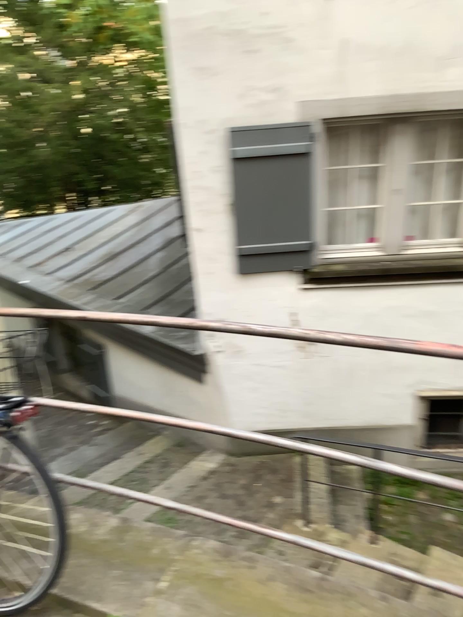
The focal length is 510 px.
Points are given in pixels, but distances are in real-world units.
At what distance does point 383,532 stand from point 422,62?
11.6 ft

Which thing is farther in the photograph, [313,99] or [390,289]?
[390,289]

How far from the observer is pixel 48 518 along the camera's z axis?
2.05m

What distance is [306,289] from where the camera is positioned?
454cm

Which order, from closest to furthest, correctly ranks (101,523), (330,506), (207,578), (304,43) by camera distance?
(207,578)
(101,523)
(304,43)
(330,506)

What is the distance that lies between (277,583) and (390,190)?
11.6ft

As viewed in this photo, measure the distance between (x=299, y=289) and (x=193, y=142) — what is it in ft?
5.05

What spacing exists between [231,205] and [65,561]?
3.00m

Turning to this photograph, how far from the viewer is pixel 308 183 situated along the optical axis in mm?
4145

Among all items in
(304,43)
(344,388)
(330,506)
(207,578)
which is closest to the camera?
(207,578)

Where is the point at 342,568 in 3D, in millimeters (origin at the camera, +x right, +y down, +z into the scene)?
(341, 812, 1583)

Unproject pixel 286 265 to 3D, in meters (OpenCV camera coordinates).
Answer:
(0.47, -0.36, 4.41)

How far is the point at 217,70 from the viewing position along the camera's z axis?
152 inches

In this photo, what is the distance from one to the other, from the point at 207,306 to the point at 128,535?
283 centimetres

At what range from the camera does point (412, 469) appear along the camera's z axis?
116 cm

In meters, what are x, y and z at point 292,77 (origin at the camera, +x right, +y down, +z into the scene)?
(0.45, -1.74, 3.88)

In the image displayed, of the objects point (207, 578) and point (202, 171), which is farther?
point (202, 171)

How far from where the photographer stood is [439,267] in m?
4.47

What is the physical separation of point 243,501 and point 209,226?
7.83 ft

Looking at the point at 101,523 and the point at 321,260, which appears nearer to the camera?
the point at 101,523

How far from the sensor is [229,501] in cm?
444

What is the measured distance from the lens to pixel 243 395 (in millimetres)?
4934

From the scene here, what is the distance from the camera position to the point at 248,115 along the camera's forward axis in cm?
398
